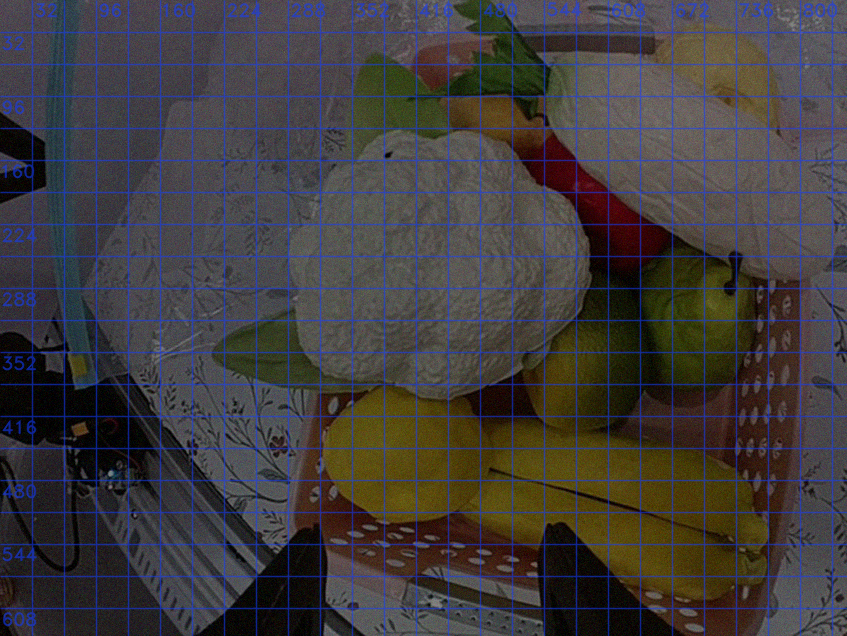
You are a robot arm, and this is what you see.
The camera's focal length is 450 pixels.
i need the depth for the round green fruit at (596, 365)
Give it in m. 0.170 meters
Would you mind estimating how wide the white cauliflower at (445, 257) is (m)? 0.109 meters
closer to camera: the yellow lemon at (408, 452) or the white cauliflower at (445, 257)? The white cauliflower
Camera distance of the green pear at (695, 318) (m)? 0.154 meters
